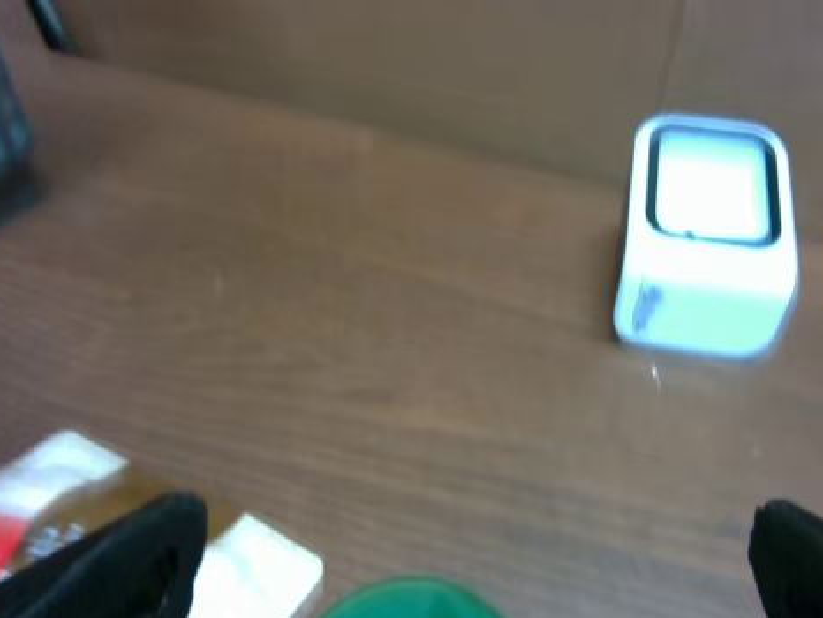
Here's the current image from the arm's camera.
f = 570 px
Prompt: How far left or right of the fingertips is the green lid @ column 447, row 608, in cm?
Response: left: 1.3

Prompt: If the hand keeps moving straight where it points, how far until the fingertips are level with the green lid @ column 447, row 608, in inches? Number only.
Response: 3.3

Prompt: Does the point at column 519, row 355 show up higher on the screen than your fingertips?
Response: yes

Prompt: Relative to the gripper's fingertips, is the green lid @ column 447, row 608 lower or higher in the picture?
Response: lower

